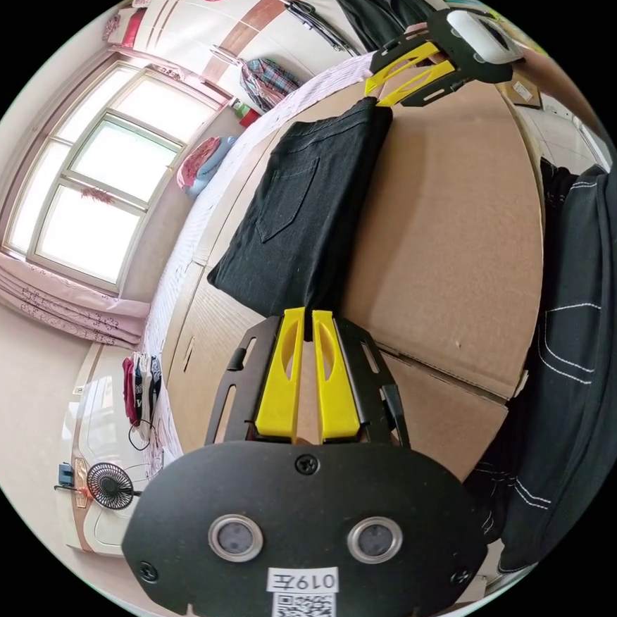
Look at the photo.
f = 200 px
Measured from the camera, the black pants at pixel <305, 215> is 0.30 metres away.
Looking at pixel <449, 313> and pixel <139, 334>, what sits nearer the lens is pixel <449, 313>.
The depth of pixel <244, 322> is 0.43 metres.
